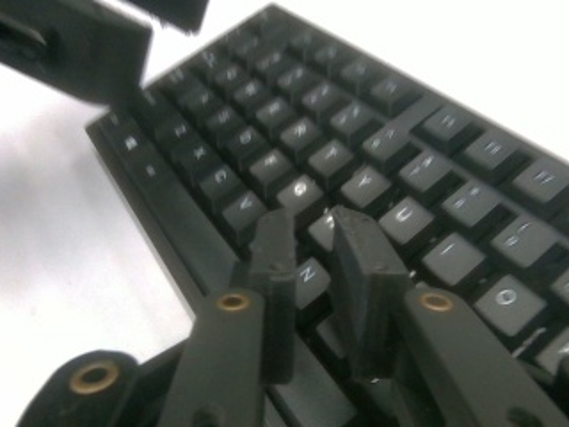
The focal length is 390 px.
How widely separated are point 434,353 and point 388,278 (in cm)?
1.8

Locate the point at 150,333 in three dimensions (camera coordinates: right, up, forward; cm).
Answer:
(-5.1, -4.6, 14.6)

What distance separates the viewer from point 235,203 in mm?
147

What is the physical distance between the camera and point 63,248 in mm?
179

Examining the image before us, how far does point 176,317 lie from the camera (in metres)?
0.148

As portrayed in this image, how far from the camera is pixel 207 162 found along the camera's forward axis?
16.3 centimetres

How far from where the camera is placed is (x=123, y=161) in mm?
176

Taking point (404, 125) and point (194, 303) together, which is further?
point (404, 125)

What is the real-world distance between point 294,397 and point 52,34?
4.25 inches

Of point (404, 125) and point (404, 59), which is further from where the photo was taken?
point (404, 59)

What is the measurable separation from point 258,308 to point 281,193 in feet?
0.264

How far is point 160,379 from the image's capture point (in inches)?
2.42

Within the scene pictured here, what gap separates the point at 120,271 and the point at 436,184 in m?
0.132

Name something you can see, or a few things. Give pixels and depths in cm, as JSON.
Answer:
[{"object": "keys", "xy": [400, 134], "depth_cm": 14.7}]

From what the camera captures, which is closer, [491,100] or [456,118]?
[456,118]

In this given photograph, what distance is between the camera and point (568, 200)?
0.119 m

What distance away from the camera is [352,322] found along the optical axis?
0.261ft

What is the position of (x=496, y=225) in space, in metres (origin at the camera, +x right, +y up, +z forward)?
(0.066, -0.004, 0.121)
